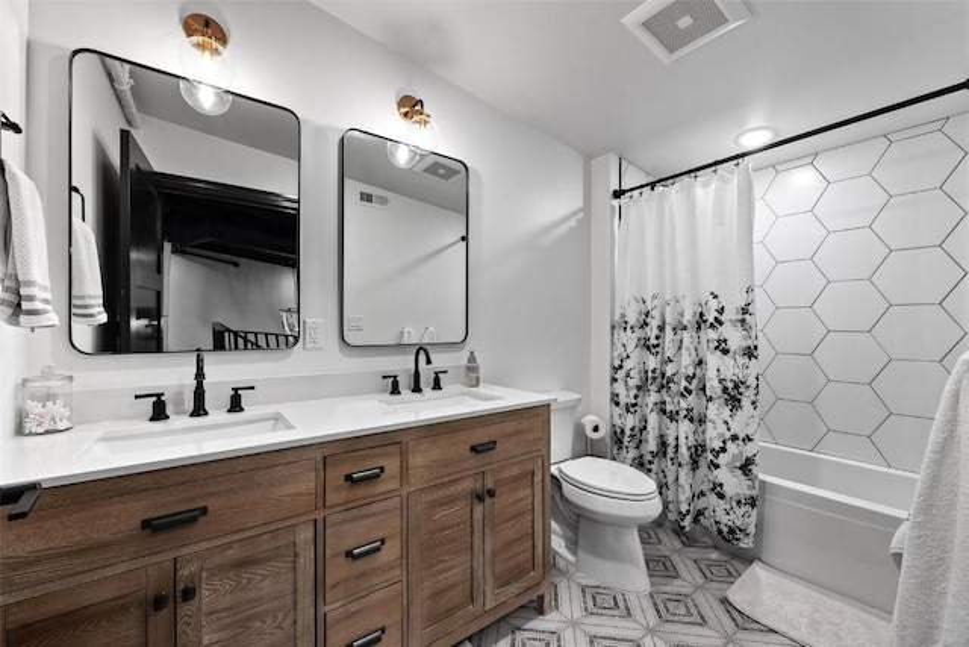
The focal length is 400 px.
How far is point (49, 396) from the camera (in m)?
1.044
